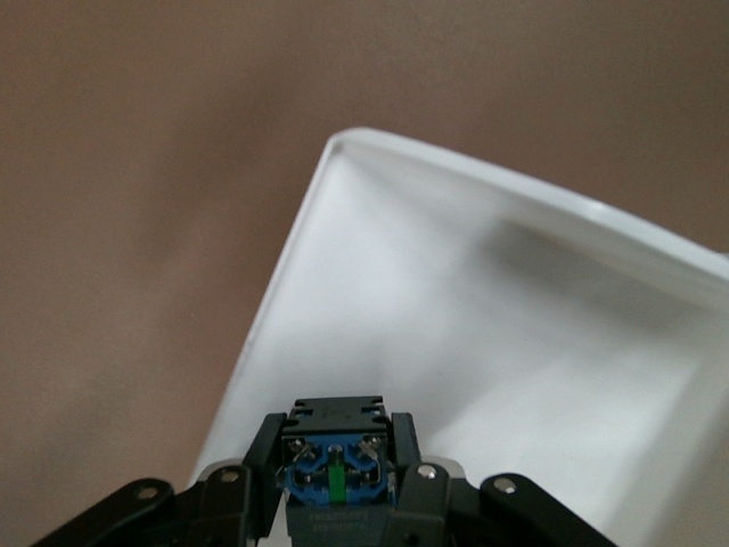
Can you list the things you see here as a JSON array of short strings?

["white container", "black gripper fingers", "black and blue part with a green piece", "brown surface"]

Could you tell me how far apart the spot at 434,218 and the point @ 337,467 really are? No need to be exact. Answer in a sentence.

The direct distance between the spot at 434,218 and the point @ 337,467 works out to 87 mm.

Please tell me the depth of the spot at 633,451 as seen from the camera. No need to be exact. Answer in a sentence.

From the lens, the spot at 633,451 is about 171 mm away.

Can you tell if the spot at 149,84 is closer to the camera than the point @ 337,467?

no

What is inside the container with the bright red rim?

The rim is white, and no loose items are visible inside.

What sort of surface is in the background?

It is a plain brown surface with soft shadows on it.

